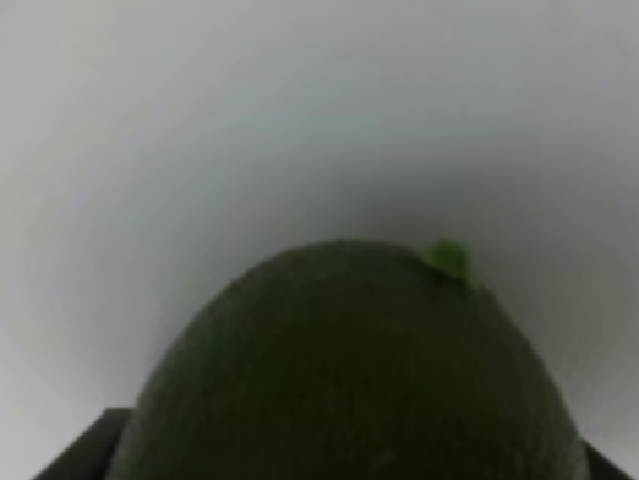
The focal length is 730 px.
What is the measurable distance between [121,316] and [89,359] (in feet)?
0.038

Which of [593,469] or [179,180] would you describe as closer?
[593,469]

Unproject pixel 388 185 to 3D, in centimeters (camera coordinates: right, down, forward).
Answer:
(1.2, -0.9, 12.6)

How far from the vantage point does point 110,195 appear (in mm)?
127

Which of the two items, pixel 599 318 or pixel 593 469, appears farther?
pixel 599 318

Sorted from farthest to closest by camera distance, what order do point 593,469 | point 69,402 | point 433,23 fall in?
1. point 69,402
2. point 433,23
3. point 593,469

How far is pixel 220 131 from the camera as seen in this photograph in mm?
123

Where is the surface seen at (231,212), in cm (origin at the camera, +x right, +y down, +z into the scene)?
(-1.5, -0.5, 12.8)

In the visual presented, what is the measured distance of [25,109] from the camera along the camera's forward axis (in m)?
0.121

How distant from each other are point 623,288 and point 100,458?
0.092 meters

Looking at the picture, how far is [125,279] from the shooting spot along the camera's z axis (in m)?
0.133

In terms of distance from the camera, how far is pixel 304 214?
0.419 ft

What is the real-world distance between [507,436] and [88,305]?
0.081 m

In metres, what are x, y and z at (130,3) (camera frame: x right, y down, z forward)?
(-0.029, -0.037, 0.115)

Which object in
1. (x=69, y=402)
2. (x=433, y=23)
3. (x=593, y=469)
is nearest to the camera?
(x=593, y=469)

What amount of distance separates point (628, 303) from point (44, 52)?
4.24 inches

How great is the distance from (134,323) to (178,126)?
0.039 m

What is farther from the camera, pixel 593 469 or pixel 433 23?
pixel 433 23

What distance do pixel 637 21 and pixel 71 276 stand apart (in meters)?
0.103

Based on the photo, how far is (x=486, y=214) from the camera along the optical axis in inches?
5.02

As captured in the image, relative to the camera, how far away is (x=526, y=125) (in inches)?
4.79

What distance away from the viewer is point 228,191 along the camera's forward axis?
126mm

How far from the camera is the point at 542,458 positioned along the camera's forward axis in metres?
0.088
